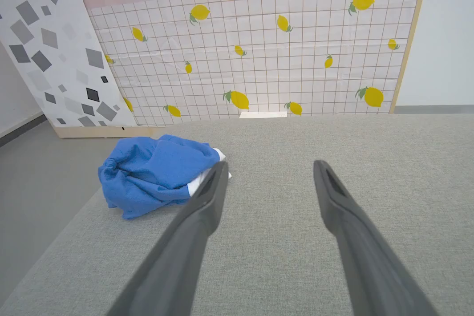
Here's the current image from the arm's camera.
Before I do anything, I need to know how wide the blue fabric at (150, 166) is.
~9.3 centimetres

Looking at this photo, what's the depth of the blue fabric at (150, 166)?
~26.2 centimetres

